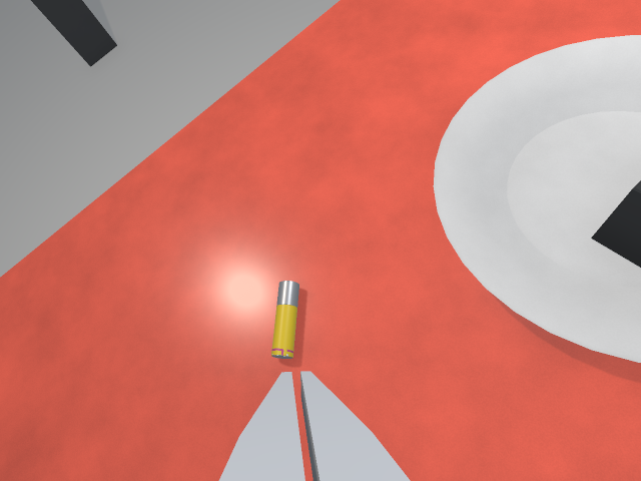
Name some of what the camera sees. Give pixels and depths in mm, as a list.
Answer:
- plate (564, 182): 278 mm
- battery (285, 320): 268 mm

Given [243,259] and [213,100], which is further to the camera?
[213,100]

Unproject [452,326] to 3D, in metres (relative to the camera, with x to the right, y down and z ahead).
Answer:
(0.079, 0.052, 0.259)

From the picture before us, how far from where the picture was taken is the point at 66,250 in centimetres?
35.4

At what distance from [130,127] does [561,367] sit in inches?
61.68

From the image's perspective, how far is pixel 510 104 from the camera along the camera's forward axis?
0.977ft

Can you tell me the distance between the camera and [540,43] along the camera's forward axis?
33.2 cm

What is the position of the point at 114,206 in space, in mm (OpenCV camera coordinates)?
(-190, -31, 362)

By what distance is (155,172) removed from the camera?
368 millimetres

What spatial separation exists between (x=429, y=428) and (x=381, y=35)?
1.045 feet

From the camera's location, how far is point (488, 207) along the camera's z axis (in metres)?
0.28

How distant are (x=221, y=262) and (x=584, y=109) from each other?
0.27 meters

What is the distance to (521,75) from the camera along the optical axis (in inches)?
11.76

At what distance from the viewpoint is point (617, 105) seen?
0.954ft

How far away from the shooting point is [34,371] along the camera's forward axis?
1.012 feet

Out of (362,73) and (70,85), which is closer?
(362,73)

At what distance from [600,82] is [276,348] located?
276mm
